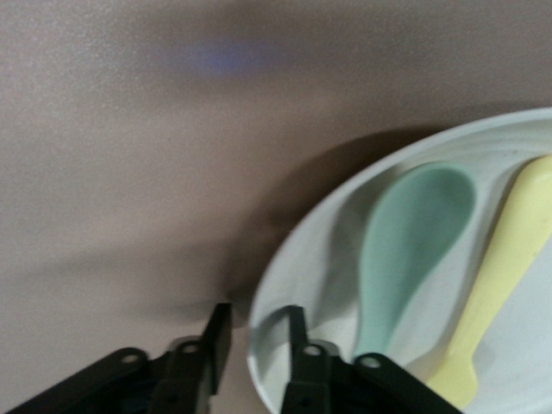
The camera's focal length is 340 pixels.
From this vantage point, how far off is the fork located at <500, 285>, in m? 0.149m.
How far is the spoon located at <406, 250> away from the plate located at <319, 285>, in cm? 3.9cm.
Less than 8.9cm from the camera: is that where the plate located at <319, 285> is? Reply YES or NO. NO.
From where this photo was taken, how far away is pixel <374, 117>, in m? 0.124m.
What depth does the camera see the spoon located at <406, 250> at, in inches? 5.4in.
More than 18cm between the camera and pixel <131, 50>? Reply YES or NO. NO.
